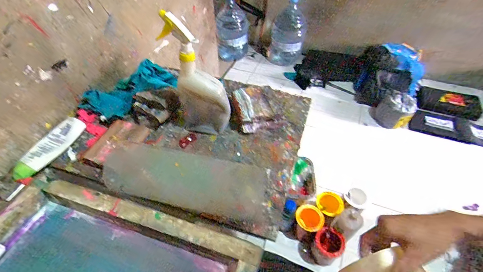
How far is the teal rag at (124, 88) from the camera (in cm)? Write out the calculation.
Endpoints: (78, 106), (177, 78)
True size ~ 27.8 cm
Size in the image = sqrt((177 - 78)**2 + (106 - 78)**2) = 103 px
Focal length ~ 250 px
Distance = focal length * true size / size in the image = 250 * 27.8 / 103 = 67.5 cm
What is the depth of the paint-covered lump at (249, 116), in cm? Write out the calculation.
Endpoints: (233, 91), (282, 127)
True size ~ 15.8 cm
Size in the image = sqrt((282 - 233)**2 + (127 - 91)**2) = 61 px
Distance = focal length * true size / size in the image = 250 * 15.8 / 61 = 64.8 cm
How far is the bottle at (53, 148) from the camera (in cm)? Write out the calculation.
Endpoints: (13, 178), (81, 120)
True size ~ 20.4 cm
Size in the image = sqrt((81 - 13)**2 + (178 - 120)**2) = 89 px
Distance = focal length * true size / size in the image = 250 * 20.4 / 89 = 57.3 cm
